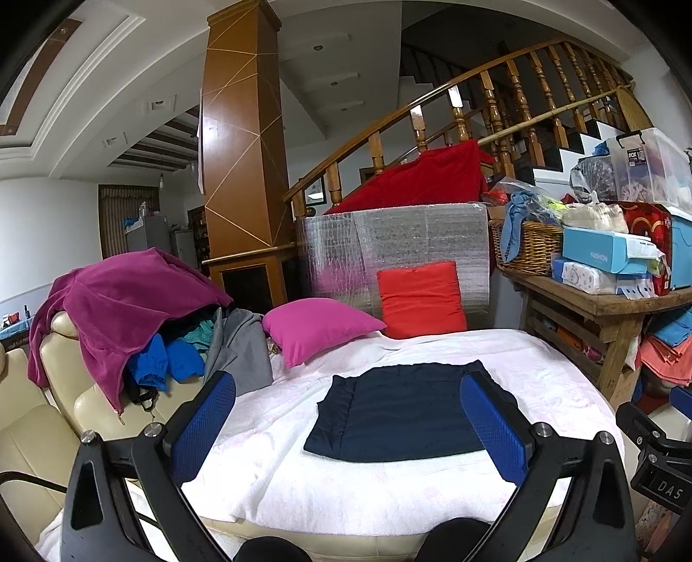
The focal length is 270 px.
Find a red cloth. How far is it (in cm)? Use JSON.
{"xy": [448, 174], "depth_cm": 120.9}
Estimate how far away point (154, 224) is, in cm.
350.9
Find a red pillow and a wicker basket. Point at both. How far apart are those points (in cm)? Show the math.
Red pillow: at (421, 299), depth ≈ 123.3 cm
Wicker basket: at (541, 241), depth ≈ 81.0 cm
Gap across the image ≈ 45.8 cm
Depth gap = 123.3 - 81.0 = 42.3 cm
Total distance = sqrt(gap across the image^2 + depth gap^2) = sqrt(45.8^2 + 42.3^2) = 62.3 cm
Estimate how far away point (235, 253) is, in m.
1.26
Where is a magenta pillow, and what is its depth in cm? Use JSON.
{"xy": [306, 327], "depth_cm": 92.5}
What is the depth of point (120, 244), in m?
3.25
